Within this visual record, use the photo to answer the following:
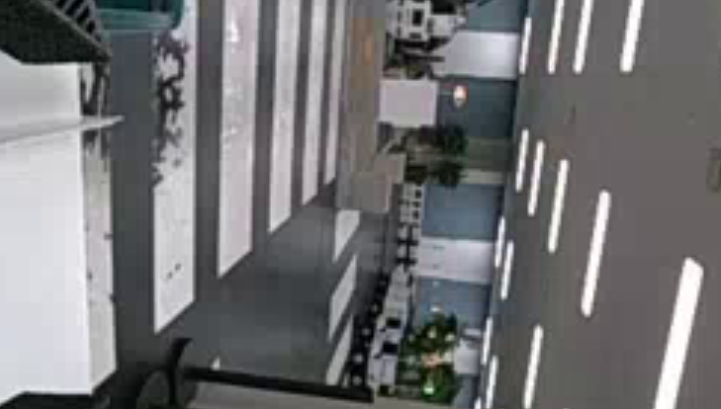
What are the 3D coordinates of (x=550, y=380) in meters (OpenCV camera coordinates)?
(2.256, 2.109, 7.656)

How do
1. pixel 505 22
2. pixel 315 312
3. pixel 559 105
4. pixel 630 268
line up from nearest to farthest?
1. pixel 630 268
2. pixel 315 312
3. pixel 559 105
4. pixel 505 22

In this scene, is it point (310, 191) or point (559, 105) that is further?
point (559, 105)

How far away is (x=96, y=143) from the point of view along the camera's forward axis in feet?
6.592

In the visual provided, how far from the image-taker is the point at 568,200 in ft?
26.234

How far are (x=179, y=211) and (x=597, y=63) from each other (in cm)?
587.2

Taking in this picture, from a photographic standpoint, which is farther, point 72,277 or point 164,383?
point 164,383

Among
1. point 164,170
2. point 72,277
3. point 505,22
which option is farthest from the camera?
point 505,22

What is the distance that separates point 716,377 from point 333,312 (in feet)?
14.391

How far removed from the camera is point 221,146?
10.360ft

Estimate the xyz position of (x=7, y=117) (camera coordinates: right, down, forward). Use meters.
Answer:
(-0.286, -0.071, 0.511)

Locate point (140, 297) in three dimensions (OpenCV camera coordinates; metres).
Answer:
(-0.841, 0.359, 2.425)

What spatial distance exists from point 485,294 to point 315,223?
8.079 m

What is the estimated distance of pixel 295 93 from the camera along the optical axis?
4.502 metres

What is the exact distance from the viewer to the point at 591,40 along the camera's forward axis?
7.710 metres

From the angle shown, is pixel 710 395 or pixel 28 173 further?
pixel 710 395

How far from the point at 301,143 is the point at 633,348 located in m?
2.987

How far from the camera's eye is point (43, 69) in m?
0.552

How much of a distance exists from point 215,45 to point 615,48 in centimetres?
489.3

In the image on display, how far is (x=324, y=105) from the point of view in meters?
5.570

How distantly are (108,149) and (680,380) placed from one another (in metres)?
3.613

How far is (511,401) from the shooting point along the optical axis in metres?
9.940

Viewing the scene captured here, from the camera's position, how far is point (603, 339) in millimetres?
5753
